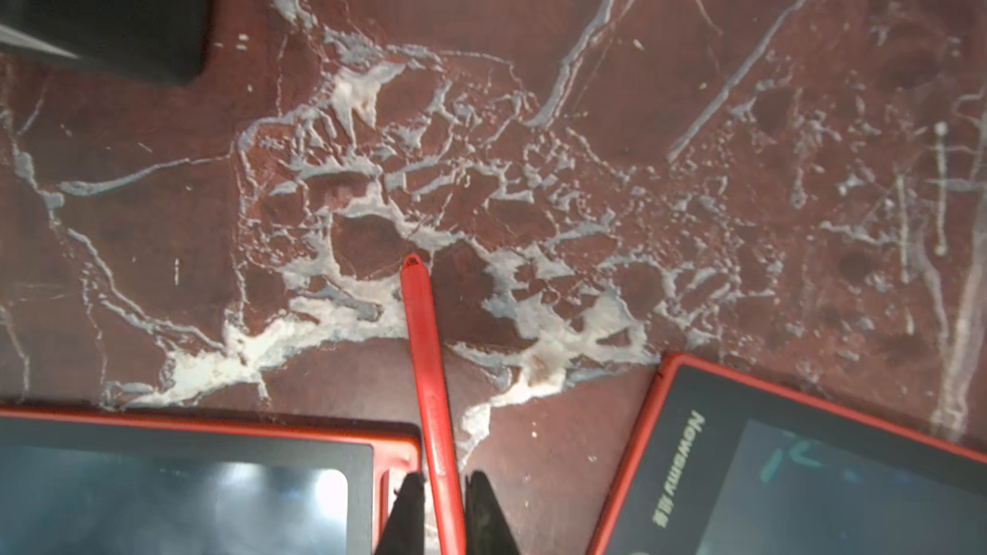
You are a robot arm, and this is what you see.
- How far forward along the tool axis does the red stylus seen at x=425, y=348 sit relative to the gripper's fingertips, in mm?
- About 41 millimetres.
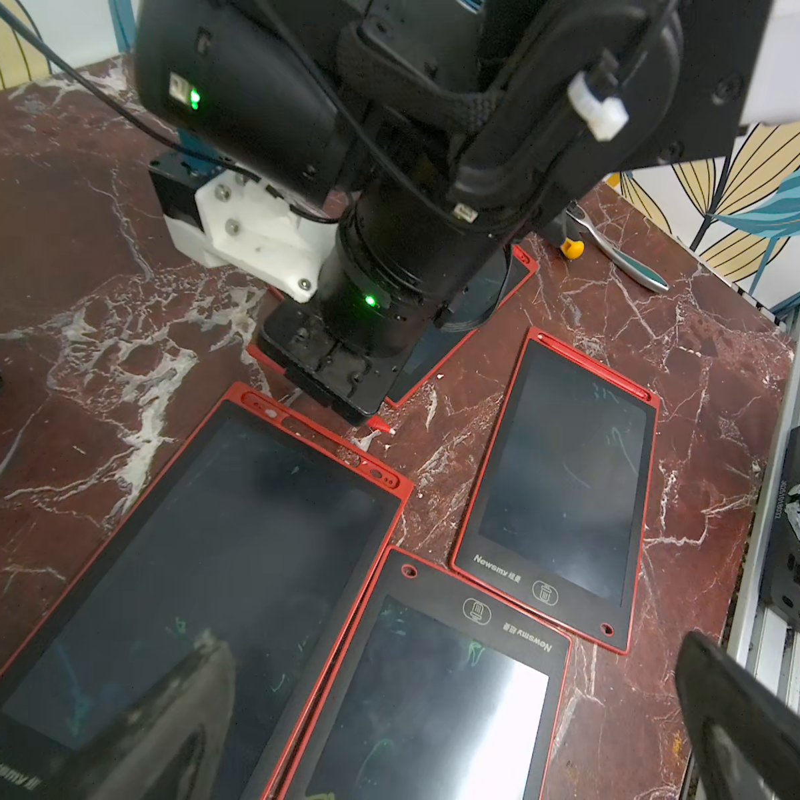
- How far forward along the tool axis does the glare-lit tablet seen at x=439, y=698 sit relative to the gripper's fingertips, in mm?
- About 104 millimetres.
